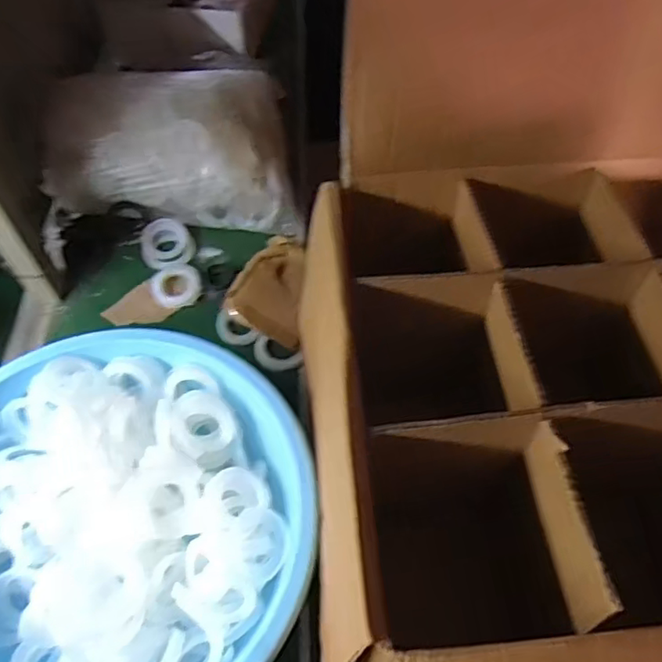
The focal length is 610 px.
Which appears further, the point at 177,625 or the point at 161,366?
the point at 161,366

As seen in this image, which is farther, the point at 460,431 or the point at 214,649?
the point at 214,649

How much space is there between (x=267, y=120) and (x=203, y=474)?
20.62 inches

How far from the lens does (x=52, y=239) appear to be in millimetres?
856

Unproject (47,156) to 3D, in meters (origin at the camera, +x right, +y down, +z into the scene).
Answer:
(-0.391, -0.240, 0.843)

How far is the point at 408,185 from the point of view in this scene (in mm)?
602

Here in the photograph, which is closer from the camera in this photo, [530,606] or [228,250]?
[530,606]

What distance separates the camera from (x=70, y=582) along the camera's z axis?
542 millimetres

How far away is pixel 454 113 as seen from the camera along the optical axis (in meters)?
0.543

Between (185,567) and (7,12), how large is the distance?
0.687 m

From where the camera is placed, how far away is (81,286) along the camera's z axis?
0.834 m

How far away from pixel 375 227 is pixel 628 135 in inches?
10.72

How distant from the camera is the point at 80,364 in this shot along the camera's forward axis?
61.2 cm

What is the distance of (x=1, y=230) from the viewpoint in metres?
0.695

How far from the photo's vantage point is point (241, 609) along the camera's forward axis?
0.540 metres

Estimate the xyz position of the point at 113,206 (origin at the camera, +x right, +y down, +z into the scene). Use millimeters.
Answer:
(-303, -174, 854)

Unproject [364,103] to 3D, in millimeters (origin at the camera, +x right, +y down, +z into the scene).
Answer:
(28, -190, 512)

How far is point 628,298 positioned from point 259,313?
41.9 cm

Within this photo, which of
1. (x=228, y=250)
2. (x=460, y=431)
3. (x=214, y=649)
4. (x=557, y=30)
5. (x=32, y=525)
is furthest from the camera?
(x=228, y=250)

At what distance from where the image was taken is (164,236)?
0.869 metres

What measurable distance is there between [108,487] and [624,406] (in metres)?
0.449

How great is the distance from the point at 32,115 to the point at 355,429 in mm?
692

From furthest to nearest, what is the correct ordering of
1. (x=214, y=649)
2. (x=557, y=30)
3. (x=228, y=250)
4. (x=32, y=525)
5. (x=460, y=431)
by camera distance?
(x=228, y=250), (x=32, y=525), (x=214, y=649), (x=557, y=30), (x=460, y=431)
